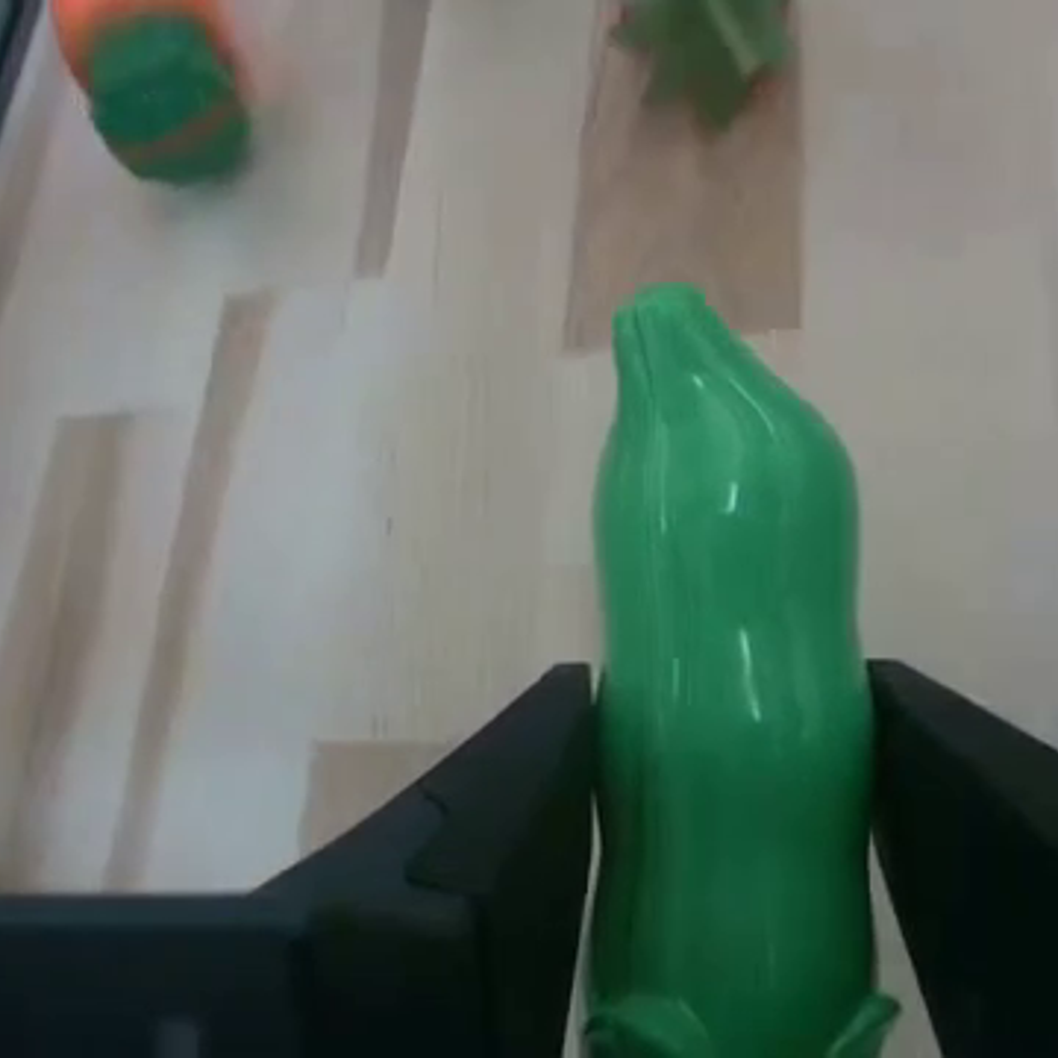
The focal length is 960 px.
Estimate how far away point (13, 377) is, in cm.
23.9
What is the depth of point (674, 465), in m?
0.098
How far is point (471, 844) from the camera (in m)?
0.065
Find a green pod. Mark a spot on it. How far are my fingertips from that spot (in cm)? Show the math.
Where the fingertips would meet: at (732, 698), depth ≈ 10.9 cm
Green pod: at (730, 930), depth ≈ 8.7 cm
Ahead = object depth - fingertip depth = 8.7 - 10.9 = -2.2 cm
Right of the fingertips ≈ -0.2 cm
Down from the fingertips ≈ 1.8 cm
Distance = sqrt(ahead^2 + right^2 + down^2) = sqrt((-2.2)^2 + (-0.2)^2 + 1.8^2) = 2.8 cm
